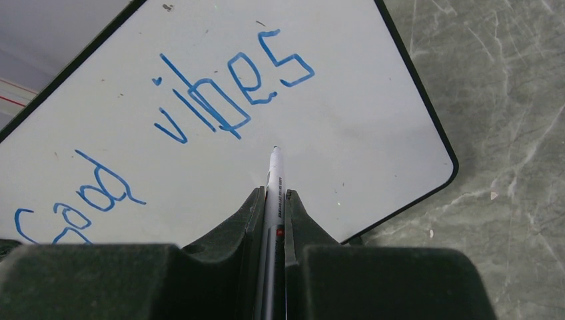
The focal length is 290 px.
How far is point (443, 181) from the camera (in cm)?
29.6
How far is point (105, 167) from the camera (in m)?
0.252
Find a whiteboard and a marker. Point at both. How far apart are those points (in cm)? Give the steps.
Whiteboard: pixel (206, 81), depth ≈ 22.4 cm
Marker: pixel (269, 299), depth ≈ 8.2 cm
Offset in the image plane ≈ 11.6 cm
Depth offset = 22.4 - 8.2 = 14.2 cm
Straight-line distance = √(offset in the image plane² + depth offset²) = √(11.6² + 14.2²) = 18.3 cm
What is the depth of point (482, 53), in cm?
34.2
